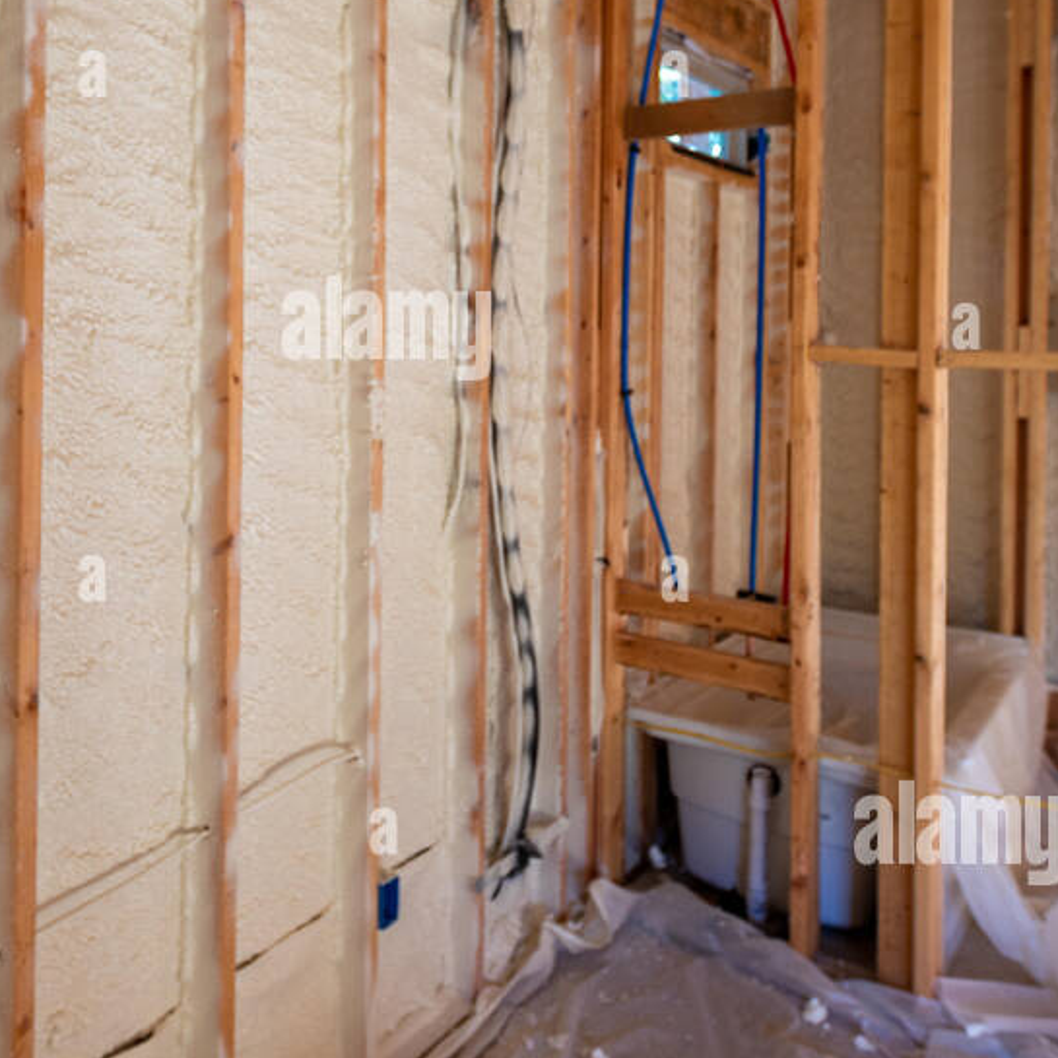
Width of the white pvc pipe at 758,837 please. I need it in m. Just the number.
Answer: 0.05
Tell me the distance from the viewpoint to the white pvc pipe at 758,837. I need it in m. Just the number.
Answer: 2.31
